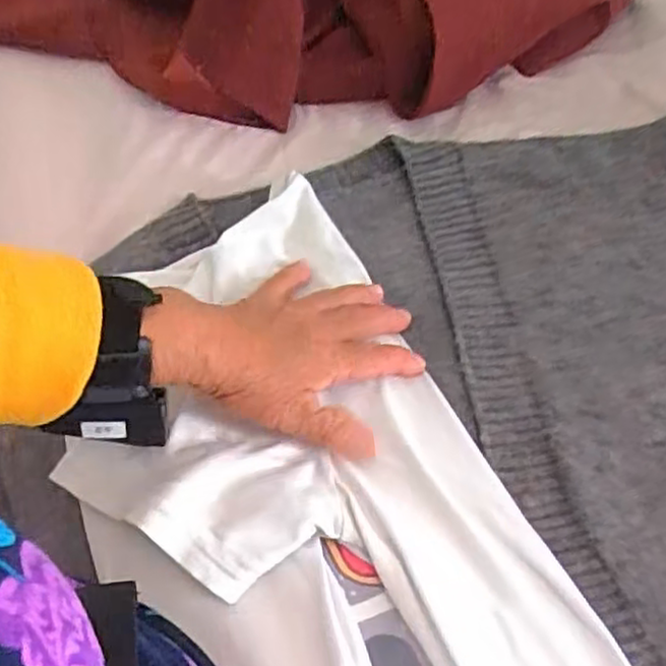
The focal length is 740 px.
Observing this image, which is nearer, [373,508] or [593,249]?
[373,508]

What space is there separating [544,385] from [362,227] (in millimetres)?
169

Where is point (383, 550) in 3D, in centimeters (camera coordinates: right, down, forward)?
(2.7, 11.6, 38.8)

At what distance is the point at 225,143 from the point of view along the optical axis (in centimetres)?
58.1

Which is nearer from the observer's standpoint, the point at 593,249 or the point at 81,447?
the point at 81,447

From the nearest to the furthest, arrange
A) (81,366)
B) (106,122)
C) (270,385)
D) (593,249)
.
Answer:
(81,366) < (270,385) < (593,249) < (106,122)

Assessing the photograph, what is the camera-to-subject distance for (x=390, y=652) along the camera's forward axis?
0.36 metres

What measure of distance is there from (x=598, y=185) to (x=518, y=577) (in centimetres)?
29.7

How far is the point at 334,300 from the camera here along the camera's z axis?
0.47 m

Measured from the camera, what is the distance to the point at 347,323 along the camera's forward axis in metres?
0.46

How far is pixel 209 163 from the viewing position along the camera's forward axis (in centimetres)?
56.8

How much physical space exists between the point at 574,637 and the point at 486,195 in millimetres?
302

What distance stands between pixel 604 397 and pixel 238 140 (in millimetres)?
326

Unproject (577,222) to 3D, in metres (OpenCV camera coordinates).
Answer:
(0.165, -0.074, 0.536)

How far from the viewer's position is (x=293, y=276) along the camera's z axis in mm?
486

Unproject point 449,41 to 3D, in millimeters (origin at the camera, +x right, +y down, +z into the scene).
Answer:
(83, -212, 578)

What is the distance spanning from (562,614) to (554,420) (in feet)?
0.38

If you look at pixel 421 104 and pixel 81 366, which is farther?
pixel 421 104

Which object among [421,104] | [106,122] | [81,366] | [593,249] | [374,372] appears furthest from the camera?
[106,122]

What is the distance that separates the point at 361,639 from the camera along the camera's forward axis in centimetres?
36.3

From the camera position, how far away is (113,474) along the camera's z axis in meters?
0.41

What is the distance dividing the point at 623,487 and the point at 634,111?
12.89 inches

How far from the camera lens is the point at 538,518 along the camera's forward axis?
415 mm
